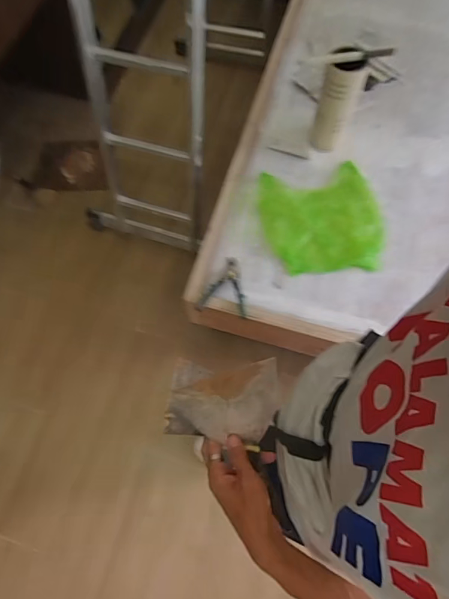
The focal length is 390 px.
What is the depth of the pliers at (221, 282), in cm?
115.8
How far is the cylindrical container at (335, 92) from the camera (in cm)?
123.9
